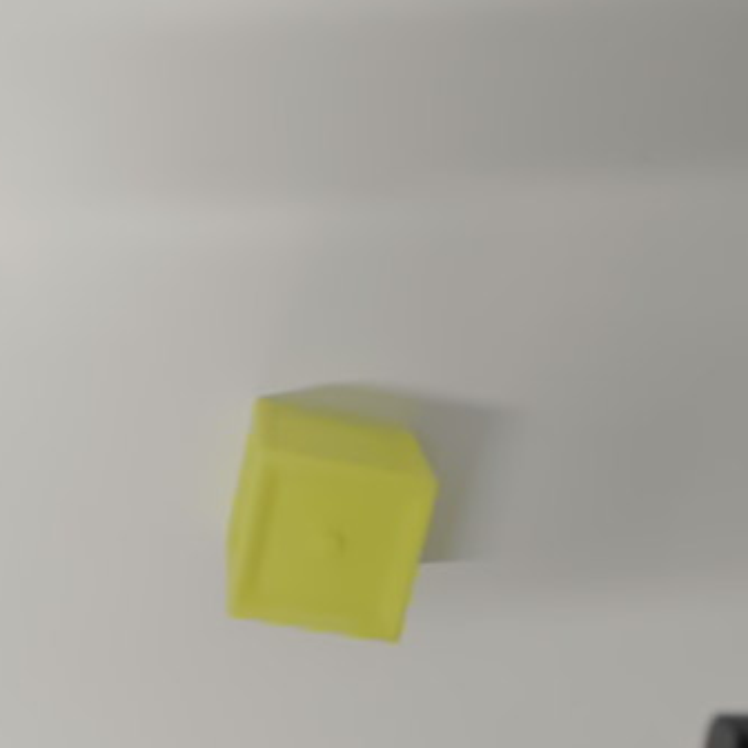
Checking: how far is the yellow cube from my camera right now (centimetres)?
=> 33.3 cm.
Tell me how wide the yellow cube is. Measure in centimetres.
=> 5.7 cm.
